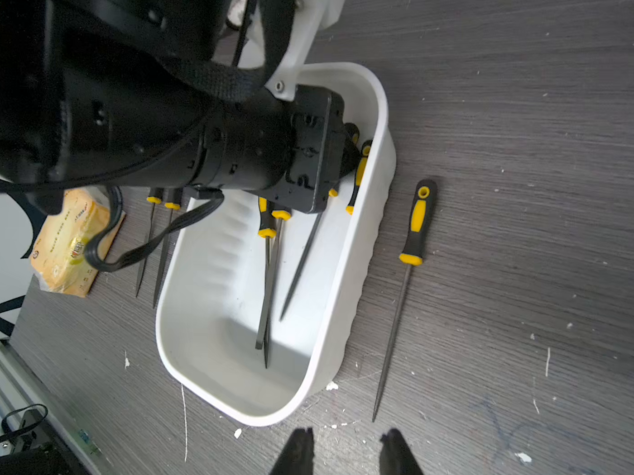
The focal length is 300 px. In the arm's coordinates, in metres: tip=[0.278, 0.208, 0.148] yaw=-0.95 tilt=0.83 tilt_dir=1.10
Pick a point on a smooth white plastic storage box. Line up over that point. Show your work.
Smooth white plastic storage box: at (208, 311)
Where the gripper would land: (439, 394)
Error right in the picture ≈ -0.204 m
Error up in the picture ≈ 0.060 m
Picture right, in the arm's axes = (cos(yaw), sin(yaw)) = (cos(-0.95), sin(-0.95)) = (0.582, -0.813)
Picture up, in the arm's axes = (-sin(yaw), cos(yaw)) = (0.813, 0.582)
Move = error right * picture right + error up * picture up = -0.204 * (0.582, -0.813) + 0.060 * (0.813, 0.582) = (-0.070, 0.201) m
New position = tip + move = (0.278, 0.208) + (-0.070, 0.201) = (0.208, 0.409) m
Distance to move = sqrt((-0.070)^2 + 0.201^2) = 0.213 m
Already lined up (within 0.02 m)? 0.213 >= 0.02, so no
